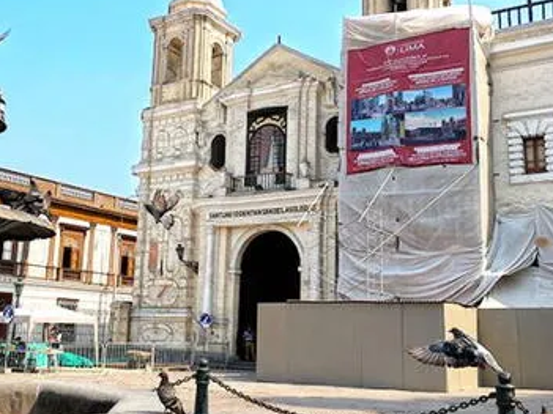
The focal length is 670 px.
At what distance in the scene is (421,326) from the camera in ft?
46.5

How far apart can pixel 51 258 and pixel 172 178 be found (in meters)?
9.78

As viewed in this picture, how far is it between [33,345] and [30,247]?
36.6 ft

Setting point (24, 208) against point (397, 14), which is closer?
point (24, 208)

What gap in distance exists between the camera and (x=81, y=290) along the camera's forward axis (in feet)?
104

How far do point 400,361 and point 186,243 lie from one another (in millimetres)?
11005

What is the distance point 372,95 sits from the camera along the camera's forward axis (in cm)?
1843

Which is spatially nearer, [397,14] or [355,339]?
[355,339]

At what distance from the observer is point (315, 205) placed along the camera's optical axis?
20.7m

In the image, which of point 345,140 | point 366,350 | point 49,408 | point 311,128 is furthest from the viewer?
point 311,128

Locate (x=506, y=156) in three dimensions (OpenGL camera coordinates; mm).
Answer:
(6073, 1338, -17691)

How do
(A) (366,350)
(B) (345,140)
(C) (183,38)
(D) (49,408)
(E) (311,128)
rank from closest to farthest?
(D) (49,408)
(A) (366,350)
(B) (345,140)
(E) (311,128)
(C) (183,38)

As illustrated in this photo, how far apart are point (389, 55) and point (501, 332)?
7943mm

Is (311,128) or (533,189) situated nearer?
(533,189)

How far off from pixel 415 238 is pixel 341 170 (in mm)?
2950

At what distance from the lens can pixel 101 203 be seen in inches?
1330

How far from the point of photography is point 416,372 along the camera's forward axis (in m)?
14.1

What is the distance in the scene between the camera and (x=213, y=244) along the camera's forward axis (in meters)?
22.8

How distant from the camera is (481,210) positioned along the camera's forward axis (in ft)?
53.8

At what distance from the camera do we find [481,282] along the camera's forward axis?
16.0m

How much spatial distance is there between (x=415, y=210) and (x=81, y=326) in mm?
17865

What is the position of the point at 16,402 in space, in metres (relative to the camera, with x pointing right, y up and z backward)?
(-2.19, -1.64, -5.61)

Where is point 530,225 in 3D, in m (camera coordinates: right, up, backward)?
(6.23, -0.46, -16.52)
